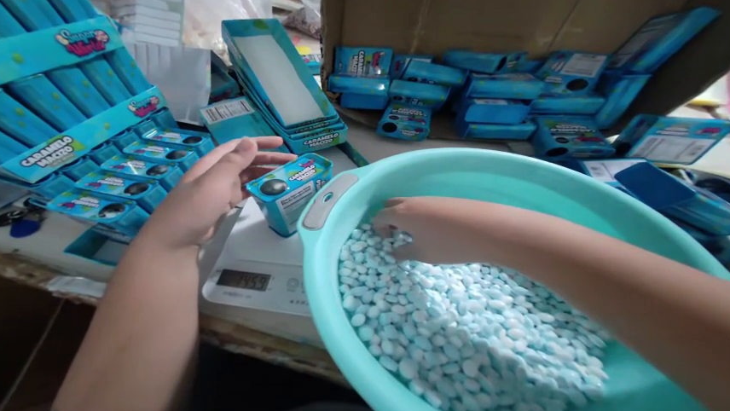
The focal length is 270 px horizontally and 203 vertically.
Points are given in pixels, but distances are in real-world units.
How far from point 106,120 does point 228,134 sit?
144 millimetres

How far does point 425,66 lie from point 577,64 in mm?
221

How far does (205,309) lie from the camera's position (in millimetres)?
268

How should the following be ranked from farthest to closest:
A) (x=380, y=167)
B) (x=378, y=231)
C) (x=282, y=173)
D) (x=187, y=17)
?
(x=187, y=17) > (x=378, y=231) > (x=380, y=167) > (x=282, y=173)

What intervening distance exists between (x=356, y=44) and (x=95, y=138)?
19.25 inches

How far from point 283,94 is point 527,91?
363 mm

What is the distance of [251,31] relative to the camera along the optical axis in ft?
1.19

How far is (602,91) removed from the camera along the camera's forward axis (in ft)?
1.47

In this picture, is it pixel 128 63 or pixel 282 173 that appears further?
pixel 128 63

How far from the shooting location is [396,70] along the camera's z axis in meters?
0.49

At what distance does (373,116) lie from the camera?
0.48 metres

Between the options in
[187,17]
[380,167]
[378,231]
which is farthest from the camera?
[187,17]

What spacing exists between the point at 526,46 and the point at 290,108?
1.420ft

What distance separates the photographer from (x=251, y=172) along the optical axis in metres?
0.26

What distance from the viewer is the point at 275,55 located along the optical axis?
39.1 centimetres

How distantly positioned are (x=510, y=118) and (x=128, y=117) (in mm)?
536

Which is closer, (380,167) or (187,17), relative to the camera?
(380,167)

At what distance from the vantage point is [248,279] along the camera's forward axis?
271mm

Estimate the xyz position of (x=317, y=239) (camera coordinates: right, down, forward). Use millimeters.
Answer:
(-38, 36, 211)

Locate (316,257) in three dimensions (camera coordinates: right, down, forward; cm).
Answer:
(-3.8, 5.3, 20.5)

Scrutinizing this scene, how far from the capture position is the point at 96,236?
270 millimetres

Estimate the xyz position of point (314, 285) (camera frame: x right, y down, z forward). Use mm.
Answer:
(-37, 75, 189)

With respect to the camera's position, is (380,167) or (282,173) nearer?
(282,173)
